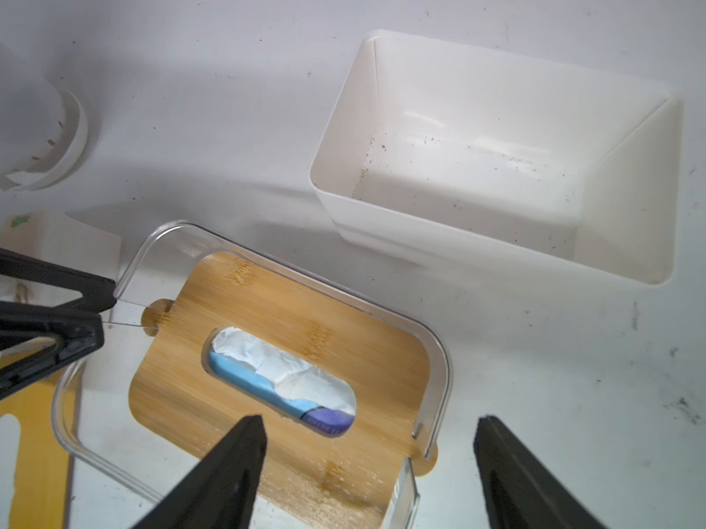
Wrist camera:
Q1. depth of point (668, 313)
A1. 22.7 cm

Q2. Who's farther from the camera here, point (45, 276) or point (530, 110)?
A2. point (530, 110)

Q3. Camera-to-point (516, 352) range?
A3. 23.3 cm

Q4. Given point (40, 332) and point (263, 161), return the one farther from the camera.
A4. point (263, 161)

